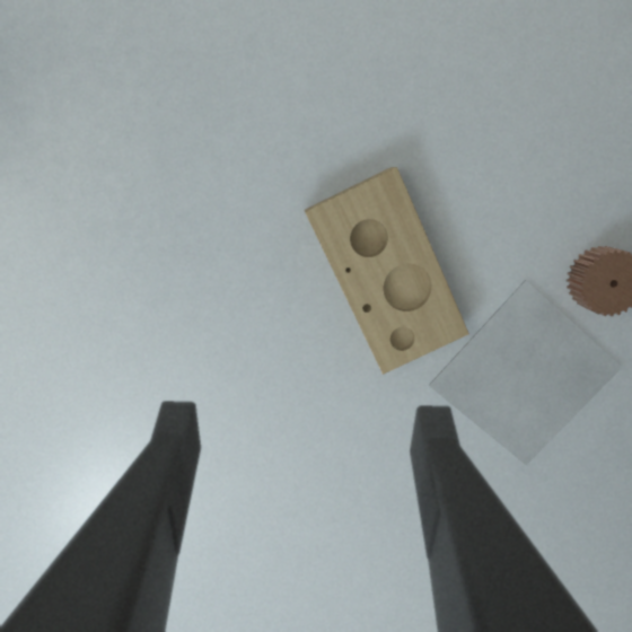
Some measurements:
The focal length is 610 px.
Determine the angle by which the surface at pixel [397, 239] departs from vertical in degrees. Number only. 90
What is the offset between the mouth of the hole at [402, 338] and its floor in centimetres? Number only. 0.7
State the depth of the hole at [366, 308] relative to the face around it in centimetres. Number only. 0.8
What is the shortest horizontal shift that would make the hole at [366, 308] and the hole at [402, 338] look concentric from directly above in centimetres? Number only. 3.4
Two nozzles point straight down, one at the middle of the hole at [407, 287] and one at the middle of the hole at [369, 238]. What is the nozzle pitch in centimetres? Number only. 4.4
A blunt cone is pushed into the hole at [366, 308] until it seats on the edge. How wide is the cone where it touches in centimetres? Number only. 0.7
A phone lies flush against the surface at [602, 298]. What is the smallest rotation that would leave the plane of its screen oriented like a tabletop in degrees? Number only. 0
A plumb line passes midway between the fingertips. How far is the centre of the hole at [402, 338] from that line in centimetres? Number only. 10.1
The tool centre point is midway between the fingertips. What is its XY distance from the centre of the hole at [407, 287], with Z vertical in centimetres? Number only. 8.4
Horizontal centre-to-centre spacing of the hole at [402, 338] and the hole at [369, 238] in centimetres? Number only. 7.6
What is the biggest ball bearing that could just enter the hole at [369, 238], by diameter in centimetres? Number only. 2.6
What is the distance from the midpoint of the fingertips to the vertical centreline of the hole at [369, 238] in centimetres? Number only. 5.2
